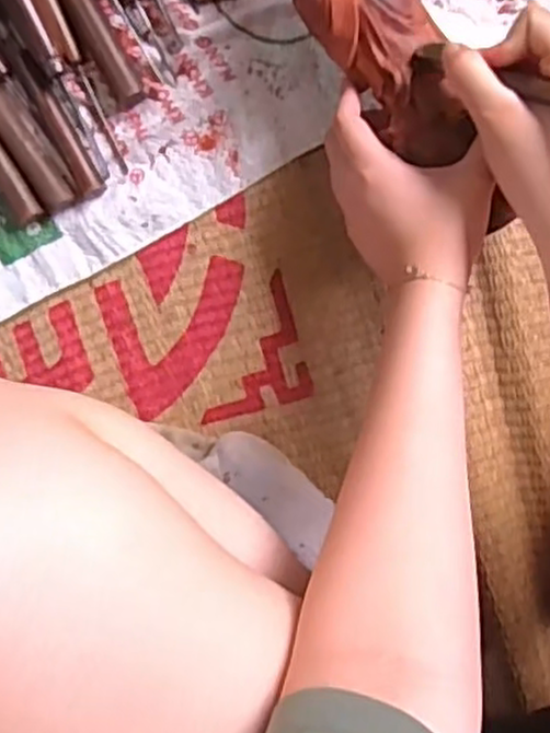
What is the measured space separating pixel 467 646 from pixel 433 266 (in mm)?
205

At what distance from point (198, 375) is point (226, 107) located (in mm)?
189

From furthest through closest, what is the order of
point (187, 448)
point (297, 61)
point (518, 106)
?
point (187, 448) → point (297, 61) → point (518, 106)

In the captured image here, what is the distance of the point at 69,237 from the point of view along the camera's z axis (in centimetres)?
57.7

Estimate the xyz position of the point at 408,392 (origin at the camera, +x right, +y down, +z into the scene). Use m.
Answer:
(0.066, 0.012, 0.392)

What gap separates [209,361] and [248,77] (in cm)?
20.0

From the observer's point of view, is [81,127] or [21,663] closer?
[21,663]

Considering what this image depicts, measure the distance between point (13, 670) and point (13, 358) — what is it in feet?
1.217

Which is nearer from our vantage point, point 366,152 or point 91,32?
point 366,152

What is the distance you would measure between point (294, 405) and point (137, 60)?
0.262 meters

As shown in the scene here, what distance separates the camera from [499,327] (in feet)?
1.795

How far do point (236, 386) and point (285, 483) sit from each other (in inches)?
3.13

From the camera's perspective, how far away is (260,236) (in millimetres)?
563

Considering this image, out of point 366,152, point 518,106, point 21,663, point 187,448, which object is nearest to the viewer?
point 21,663

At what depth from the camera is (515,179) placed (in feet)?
1.315

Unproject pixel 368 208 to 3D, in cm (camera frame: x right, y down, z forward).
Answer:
(5.4, -9.2, 45.8)

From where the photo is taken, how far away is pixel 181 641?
0.957ft

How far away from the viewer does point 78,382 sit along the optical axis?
1.968 feet

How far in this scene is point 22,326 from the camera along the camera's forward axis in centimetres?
60.0

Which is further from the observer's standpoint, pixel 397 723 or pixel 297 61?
pixel 297 61

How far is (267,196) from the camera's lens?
1.833ft

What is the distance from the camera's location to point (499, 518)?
0.562m

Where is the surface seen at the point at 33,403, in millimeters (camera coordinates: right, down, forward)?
(-89, 13, 304)
